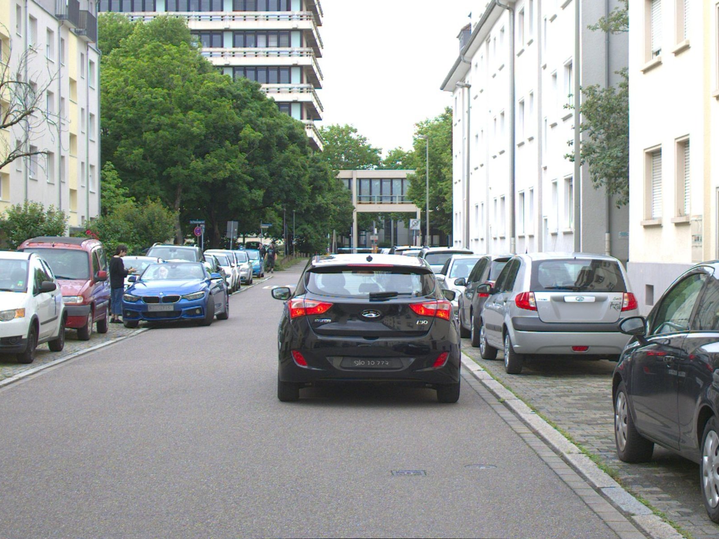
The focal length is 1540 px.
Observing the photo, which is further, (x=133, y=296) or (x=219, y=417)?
(x=133, y=296)

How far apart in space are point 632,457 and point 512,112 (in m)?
47.2

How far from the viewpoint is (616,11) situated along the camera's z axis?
39.0 meters

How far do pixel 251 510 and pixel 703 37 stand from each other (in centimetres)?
1958

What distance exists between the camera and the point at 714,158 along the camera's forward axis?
26073 mm

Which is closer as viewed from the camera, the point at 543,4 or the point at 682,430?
the point at 682,430

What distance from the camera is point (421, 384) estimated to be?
1415 cm

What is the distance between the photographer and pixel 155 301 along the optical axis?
103 feet

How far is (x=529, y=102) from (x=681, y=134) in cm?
2478

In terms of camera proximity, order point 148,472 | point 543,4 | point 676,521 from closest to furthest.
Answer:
point 676,521
point 148,472
point 543,4

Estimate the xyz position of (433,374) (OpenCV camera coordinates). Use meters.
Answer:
(0.68, 0.96, 14.20)

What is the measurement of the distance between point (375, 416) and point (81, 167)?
204ft

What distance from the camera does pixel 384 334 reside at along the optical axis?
14155 millimetres

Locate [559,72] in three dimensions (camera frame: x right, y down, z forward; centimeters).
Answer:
(610, -598, 4693)

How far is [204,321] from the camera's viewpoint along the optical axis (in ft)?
103

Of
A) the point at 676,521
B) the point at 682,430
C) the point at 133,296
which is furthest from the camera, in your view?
the point at 133,296

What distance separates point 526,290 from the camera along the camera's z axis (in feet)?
60.3

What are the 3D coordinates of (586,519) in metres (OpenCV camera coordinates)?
(1.30, 1.42, 8.80)

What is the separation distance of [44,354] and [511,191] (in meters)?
38.8

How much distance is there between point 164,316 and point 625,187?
1324 cm

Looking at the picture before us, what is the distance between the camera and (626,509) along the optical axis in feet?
30.0

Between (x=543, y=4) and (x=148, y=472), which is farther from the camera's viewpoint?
(x=543, y=4)

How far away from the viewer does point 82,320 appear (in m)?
26.0
